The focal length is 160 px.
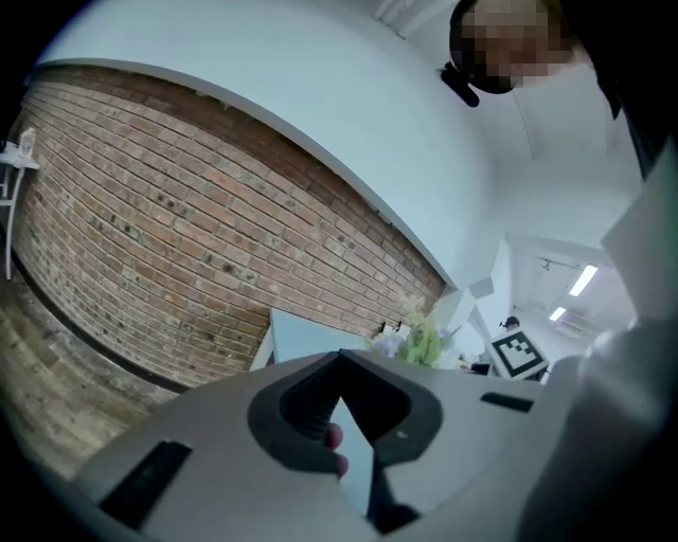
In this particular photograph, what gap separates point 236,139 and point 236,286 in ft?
2.033

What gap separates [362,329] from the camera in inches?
39.11

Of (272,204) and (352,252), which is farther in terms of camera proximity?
(352,252)

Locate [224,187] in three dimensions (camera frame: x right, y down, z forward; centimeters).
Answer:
(-45.1, -33.2, 50.6)

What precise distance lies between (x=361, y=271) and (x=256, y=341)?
0.659m

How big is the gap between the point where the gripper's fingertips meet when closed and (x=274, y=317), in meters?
0.612

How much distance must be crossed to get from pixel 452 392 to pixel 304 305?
0.774 metres

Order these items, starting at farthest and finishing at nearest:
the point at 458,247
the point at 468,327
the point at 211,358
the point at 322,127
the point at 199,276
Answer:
1. the point at 468,327
2. the point at 458,247
3. the point at 211,358
4. the point at 199,276
5. the point at 322,127

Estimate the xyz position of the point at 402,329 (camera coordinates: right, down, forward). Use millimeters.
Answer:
(481, 440, 1134)

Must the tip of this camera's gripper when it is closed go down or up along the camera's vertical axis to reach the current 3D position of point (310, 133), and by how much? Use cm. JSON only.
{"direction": "up", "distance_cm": 56.2}

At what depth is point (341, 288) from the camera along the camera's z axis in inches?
33.38

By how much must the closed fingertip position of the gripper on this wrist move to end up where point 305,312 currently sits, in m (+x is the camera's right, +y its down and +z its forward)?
(-0.177, 0.153, 0.678)

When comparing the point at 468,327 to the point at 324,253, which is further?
the point at 468,327

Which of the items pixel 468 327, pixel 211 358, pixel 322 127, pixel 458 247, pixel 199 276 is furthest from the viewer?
pixel 468 327

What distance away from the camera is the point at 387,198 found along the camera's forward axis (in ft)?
2.219

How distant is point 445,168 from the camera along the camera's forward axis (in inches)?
31.74

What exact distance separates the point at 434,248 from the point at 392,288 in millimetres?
375

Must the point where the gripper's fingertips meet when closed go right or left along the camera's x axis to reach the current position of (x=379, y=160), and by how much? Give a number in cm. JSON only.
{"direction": "right", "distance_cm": 17.3}

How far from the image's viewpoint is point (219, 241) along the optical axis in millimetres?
550

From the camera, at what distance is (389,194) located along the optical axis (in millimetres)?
675

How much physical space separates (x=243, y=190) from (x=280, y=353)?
24.37 inches

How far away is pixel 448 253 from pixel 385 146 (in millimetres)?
819

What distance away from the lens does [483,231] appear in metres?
1.183

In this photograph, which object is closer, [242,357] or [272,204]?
[272,204]

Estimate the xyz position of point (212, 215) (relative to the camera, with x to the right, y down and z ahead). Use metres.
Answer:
(-0.497, -0.224, 0.513)

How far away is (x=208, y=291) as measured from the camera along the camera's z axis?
1.855 ft

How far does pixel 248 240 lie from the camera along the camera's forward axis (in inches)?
23.60
